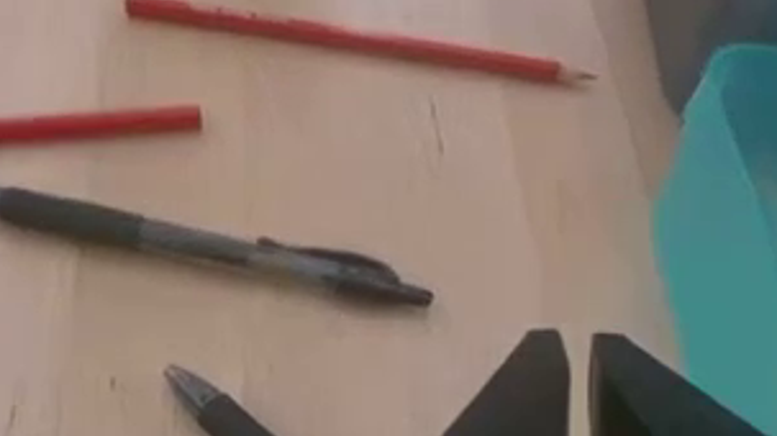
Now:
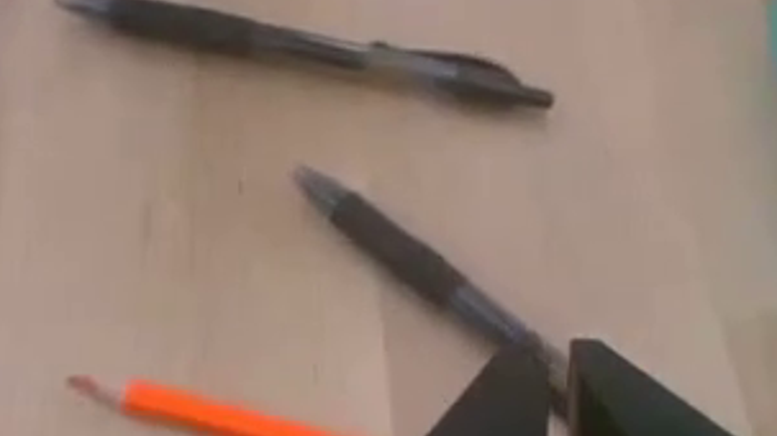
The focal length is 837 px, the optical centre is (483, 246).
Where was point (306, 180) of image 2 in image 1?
[177, 380]
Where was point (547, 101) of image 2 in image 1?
[426, 299]
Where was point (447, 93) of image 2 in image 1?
[329, 291]
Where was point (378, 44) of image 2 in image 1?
[264, 241]
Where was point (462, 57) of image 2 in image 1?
[346, 255]
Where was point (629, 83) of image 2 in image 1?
[510, 280]
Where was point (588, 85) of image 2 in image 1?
[470, 283]
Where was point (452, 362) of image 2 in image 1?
out of view
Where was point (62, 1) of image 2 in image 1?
out of view
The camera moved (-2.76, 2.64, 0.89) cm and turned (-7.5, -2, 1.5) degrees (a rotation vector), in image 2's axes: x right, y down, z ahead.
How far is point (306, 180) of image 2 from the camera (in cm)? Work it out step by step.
Match in image 1: (177, 380)
Lens distortion: small
Corrected for the turn = (177, 380) rotated by (7.5, 2, -1.5) degrees = (215, 276)
Parallax in y = 276 - 180 = 96 px
Pixels from centre = 276 - 246 = 30 px
Depth = (focal length * move down - pixels from centre * move ahead) / parallax = (837 * 2.64 - 30 * 0.89) / 96 = (2209.68 - 26.7) / 96 = 2182.98 / 96 = 22.7 cm
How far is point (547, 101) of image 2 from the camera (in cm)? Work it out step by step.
Match in image 1: (426, 299)
Lens distortion: small
Corrected for the turn = (426, 299) rotated by (7.5, 2, -1.5) degrees = (455, 190)
Parallax in x = 455 - 547 = -92 px
Pixels from centre = 455 - 483 = -28 px
Depth = (focal length * move right - pixels from centre * move ahead) / parallax = (837 * (-2.76) - (-28) * 0.89) / (-92) = (-2310.12 - (-24.92)) / (-92) = -2285.2 / (-92) = 24.8 cm
